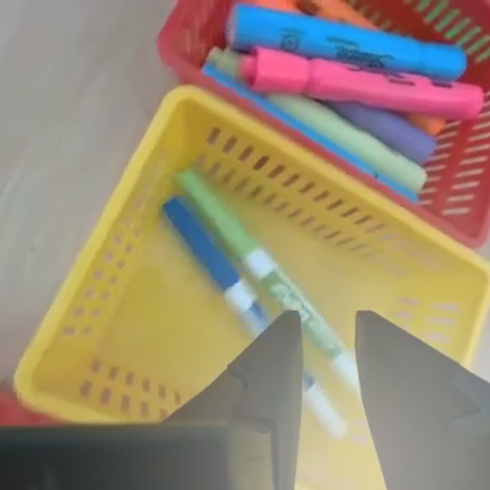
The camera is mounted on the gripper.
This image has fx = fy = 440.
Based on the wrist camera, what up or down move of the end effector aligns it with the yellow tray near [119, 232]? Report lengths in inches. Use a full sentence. Seen from the wrist camera, the yellow tray near [119, 232] sits off the gripper axis vertically, at 0.4 in up.
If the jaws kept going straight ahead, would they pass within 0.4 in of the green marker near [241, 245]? No
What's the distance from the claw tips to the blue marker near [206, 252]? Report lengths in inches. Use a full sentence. The distance separating the blue marker near [206, 252] from the fingertips is 3.6 in.
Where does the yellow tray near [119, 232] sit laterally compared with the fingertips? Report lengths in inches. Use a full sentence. The off-center distance of the yellow tray near [119, 232] from the gripper centerline is 2.6 in to the left.
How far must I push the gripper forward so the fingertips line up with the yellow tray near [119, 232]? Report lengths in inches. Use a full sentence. Moving straight along its axis, the tool tip reaches the level of the yellow tray near [119, 232] after 1.8 in.
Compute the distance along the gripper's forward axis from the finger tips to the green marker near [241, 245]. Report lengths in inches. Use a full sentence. The fingertips would draw even with the green marker near [241, 245] after a forward move of 2.9 in.
